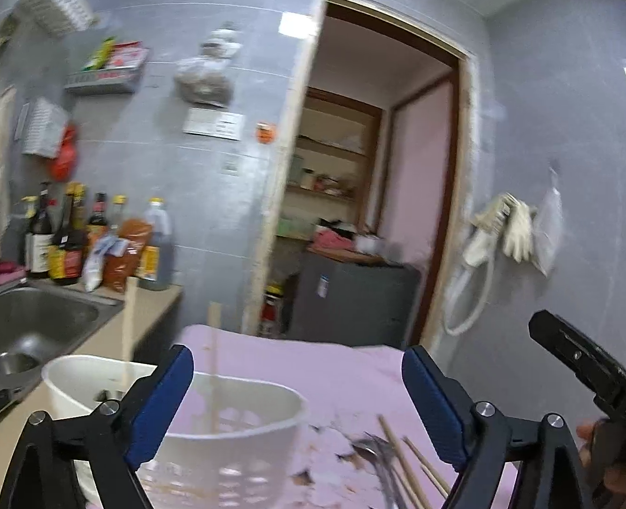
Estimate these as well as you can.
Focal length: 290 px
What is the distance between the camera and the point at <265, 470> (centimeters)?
14.7 cm

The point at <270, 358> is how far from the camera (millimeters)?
476 mm

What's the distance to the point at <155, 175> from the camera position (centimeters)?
73.6 cm

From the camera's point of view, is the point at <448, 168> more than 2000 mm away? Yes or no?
no

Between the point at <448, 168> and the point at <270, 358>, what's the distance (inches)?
41.3 in

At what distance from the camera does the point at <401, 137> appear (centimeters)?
188.7 cm

